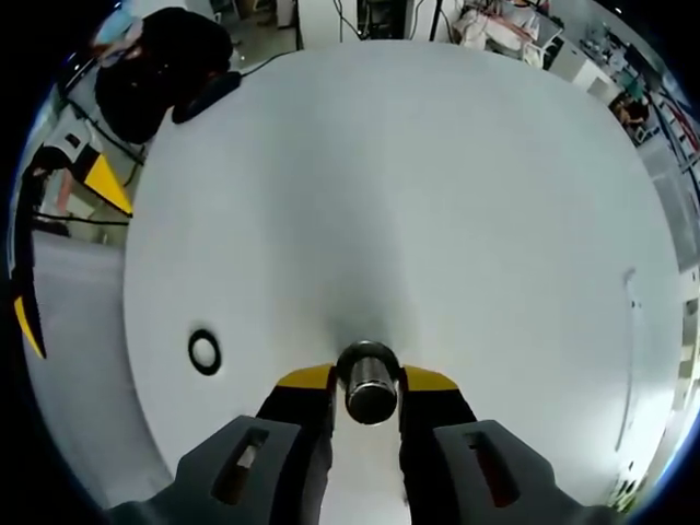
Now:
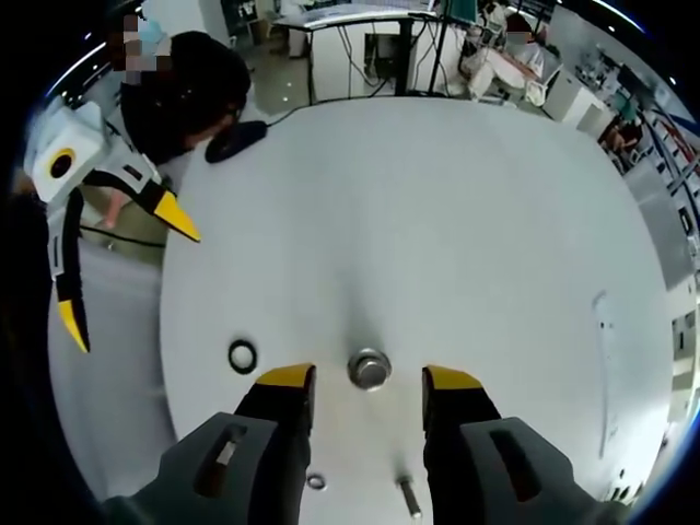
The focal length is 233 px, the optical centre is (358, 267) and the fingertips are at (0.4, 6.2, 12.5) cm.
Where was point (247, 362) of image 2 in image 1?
[212, 359]
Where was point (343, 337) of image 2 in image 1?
[333, 328]
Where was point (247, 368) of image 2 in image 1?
[212, 365]
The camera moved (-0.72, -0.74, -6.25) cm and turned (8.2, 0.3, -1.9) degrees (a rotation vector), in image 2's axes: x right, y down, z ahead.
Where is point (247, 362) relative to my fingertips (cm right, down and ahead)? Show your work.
In image 1: (212, 359)
Lens distortion: too large to triangulate
Estimated depth ~ 19.2 cm
Right of the camera ~ -10.7 cm
Down from the camera ~ 9.2 cm
From the fingertips = (right, down, depth) - fingertips = (-10.7, 9.2, 19.2) - (0.4, 6.2, 12.5) = (-11.1, 3.0, 6.7) cm
If I closed now, would that point be between the fingertips? no
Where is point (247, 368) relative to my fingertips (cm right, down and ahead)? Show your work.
In image 1: (212, 365)
Lens distortion: too large to triangulate
Estimated depth ~ 19.0 cm
Right of the camera ~ -10.7 cm
Down from the camera ~ 9.7 cm
From the fingertips = (right, down, depth) - fingertips = (-10.7, 9.7, 19.0) - (0.4, 6.2, 12.5) = (-11.1, 3.5, 6.5) cm
If I closed now, would that point be between the fingertips? no
